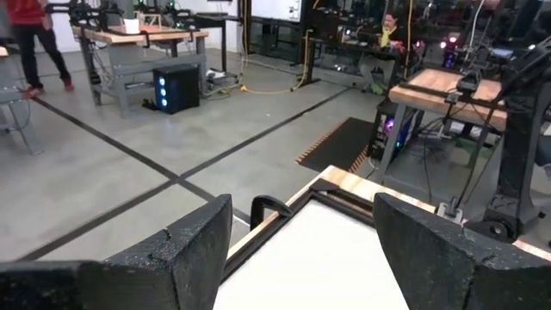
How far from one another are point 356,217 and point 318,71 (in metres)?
4.845

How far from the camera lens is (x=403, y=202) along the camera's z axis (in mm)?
96

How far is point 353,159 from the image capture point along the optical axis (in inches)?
104.60

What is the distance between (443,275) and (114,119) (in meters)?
3.373

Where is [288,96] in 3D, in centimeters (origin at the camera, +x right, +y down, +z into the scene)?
(16.1, -93.2, 419.8)

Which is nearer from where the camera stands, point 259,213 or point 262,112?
point 259,213

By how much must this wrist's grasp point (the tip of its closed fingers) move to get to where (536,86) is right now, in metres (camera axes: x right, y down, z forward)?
(0.384, -0.128, 0.310)

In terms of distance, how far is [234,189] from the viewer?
210.5cm

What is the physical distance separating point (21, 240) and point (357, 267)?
1.843m

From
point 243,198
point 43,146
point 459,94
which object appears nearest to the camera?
point 459,94

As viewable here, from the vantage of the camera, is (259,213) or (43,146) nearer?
(259,213)

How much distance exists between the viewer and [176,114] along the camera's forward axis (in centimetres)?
319.2

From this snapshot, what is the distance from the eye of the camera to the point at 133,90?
9.768 feet

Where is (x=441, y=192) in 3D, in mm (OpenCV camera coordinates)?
(1123, 237, 1905)

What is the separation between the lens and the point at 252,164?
7.973 ft

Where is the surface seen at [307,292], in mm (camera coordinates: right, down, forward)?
(54, 244, 504)

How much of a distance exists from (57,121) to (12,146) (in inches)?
21.86

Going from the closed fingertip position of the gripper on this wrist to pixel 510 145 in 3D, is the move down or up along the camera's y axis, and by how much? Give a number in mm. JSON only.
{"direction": "up", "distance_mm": 39}

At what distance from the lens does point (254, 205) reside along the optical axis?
68.4 centimetres

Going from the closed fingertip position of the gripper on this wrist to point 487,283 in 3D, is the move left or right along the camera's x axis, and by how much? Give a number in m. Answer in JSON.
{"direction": "right", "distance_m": 0.032}

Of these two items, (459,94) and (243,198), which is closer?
(459,94)

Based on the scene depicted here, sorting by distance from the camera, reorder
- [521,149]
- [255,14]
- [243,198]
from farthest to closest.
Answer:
1. [255,14]
2. [243,198]
3. [521,149]

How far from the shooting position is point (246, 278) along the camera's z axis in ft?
1.717

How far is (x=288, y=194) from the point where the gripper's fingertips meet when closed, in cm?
200.1

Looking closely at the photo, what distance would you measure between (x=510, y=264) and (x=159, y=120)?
3.262 metres

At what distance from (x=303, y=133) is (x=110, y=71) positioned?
7.110 ft

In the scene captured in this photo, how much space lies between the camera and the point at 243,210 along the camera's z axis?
1.893 m
